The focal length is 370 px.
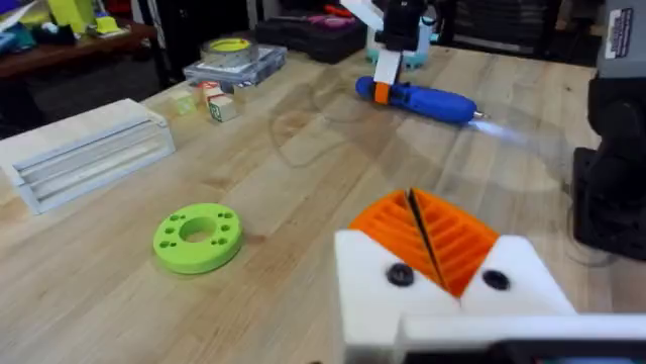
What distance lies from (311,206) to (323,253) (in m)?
0.074

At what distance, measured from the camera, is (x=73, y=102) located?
2733 mm

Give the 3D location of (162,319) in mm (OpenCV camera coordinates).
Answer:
(-138, 116, 321)

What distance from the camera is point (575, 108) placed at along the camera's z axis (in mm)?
631

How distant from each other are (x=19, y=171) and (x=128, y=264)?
190mm

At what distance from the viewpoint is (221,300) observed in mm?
335

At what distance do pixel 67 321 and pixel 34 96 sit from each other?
3.267 m

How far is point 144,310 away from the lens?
0.327m

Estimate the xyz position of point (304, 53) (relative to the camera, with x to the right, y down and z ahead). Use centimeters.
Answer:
(-3.8, -31.4, 87.0)

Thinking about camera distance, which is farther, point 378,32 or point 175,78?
point 175,78

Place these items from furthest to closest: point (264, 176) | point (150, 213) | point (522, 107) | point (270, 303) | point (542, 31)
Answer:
point (542, 31)
point (522, 107)
point (264, 176)
point (150, 213)
point (270, 303)

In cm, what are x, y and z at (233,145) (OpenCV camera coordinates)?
(-12.9, -6.1, 54.8)

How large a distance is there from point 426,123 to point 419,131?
0.102 feet

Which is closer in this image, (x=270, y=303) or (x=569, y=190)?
(x=270, y=303)

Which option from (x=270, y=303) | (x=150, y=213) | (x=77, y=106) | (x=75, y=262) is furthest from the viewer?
(x=77, y=106)

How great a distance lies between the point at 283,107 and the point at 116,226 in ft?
1.116

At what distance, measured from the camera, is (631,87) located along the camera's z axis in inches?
13.24

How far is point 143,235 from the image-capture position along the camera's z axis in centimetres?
40.2

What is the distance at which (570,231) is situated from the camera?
1.313ft

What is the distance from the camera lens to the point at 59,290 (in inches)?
13.59

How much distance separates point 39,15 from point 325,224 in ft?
5.332

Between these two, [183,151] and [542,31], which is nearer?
[183,151]

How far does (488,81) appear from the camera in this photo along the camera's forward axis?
2.392 ft
